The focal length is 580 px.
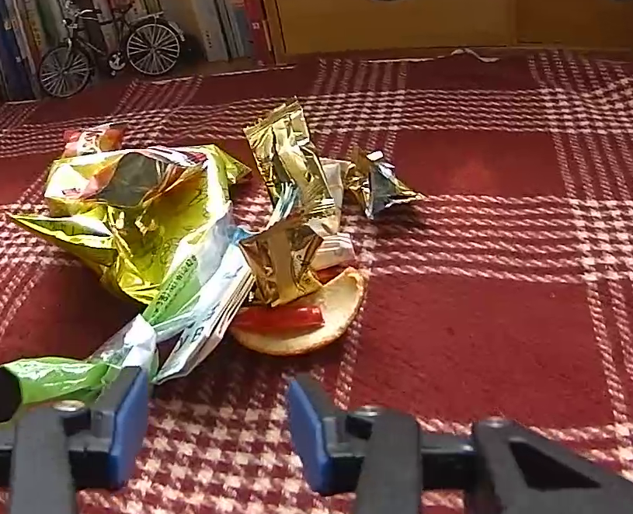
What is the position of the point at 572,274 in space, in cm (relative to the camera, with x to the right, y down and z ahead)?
(14.1, 1.0, 29.5)

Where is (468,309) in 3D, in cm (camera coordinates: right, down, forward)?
(7.7, 2.6, 28.5)

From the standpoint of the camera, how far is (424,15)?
0.54 metres

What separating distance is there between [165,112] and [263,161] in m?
0.22

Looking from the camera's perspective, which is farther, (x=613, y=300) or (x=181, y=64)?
(x=181, y=64)

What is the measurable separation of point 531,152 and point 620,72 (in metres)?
0.15

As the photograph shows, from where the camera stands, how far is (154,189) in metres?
0.32

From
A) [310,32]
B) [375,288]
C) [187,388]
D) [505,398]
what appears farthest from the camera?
[310,32]

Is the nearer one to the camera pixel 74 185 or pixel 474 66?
pixel 74 185

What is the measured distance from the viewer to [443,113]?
44.6 centimetres

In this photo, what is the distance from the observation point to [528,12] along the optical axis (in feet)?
1.71

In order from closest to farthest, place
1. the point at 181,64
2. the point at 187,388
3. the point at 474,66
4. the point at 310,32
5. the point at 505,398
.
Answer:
1. the point at 505,398
2. the point at 187,388
3. the point at 474,66
4. the point at 310,32
5. the point at 181,64

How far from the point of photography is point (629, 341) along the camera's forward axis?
25.5cm

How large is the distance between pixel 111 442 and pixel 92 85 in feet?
2.07

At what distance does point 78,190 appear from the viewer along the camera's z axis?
328 millimetres

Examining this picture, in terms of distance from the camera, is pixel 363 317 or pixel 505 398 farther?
pixel 363 317

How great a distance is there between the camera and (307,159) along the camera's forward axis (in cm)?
32.2

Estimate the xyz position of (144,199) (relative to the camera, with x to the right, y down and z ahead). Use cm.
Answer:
(-9.6, -3.3, 31.3)

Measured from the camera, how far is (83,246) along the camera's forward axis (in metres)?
0.29

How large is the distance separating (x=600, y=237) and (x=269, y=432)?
0.712 ft

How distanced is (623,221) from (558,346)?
111 mm

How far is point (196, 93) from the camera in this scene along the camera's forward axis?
0.56 meters

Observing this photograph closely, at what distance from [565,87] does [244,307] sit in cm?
36.3
